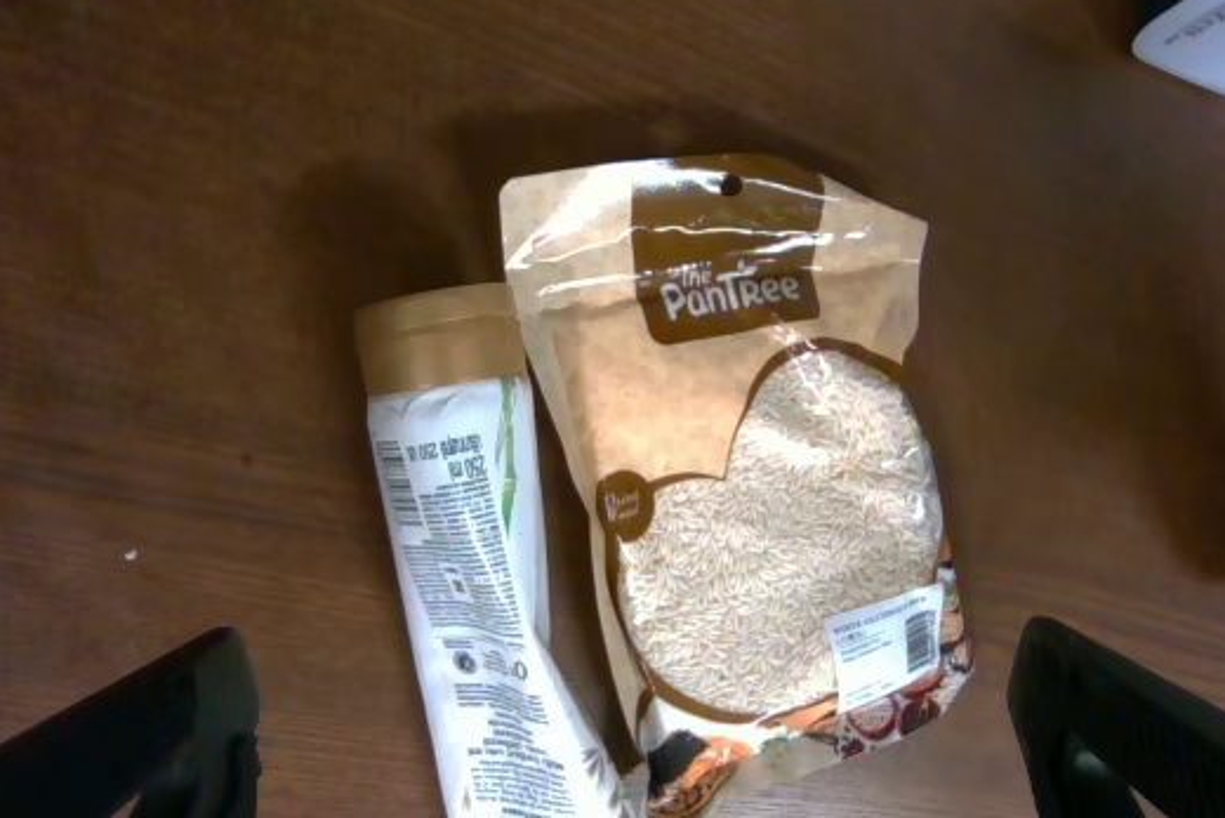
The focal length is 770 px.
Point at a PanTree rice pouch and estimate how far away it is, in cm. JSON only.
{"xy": [712, 274], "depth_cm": 27.3}
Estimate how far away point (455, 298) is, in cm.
21.3
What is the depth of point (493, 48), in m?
0.263
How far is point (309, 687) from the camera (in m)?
0.244
